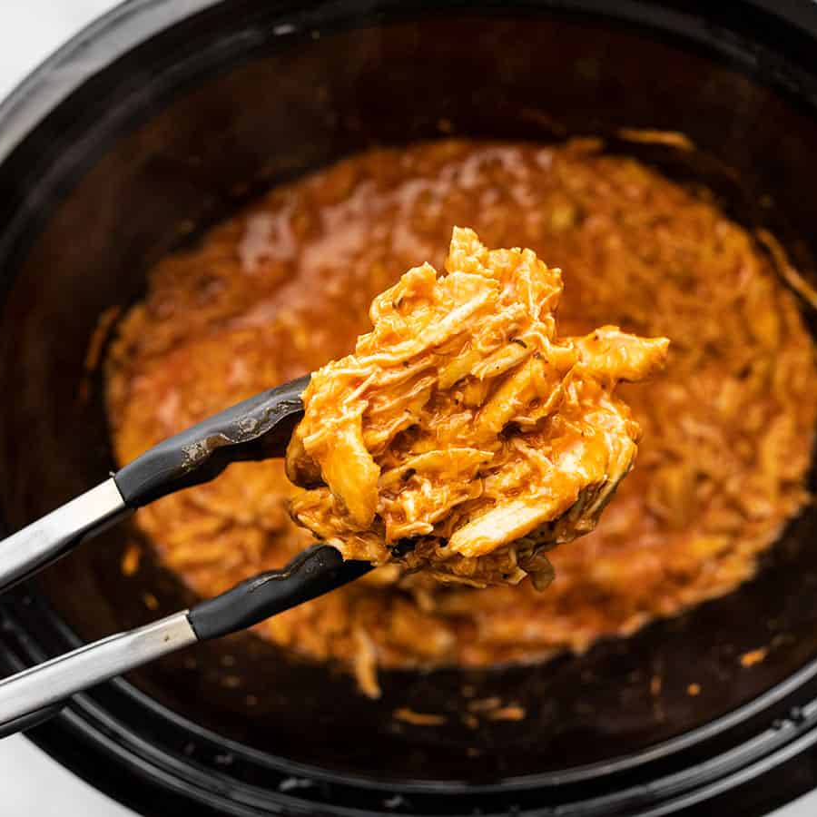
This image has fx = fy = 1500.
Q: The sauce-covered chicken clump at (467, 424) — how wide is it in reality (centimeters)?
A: 8.6 centimeters
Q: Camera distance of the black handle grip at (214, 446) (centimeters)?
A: 35.4 centimeters
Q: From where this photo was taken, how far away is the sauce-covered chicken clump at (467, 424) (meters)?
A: 0.356 meters
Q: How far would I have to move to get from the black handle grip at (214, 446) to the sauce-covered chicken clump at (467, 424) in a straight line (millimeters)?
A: 60 millimeters
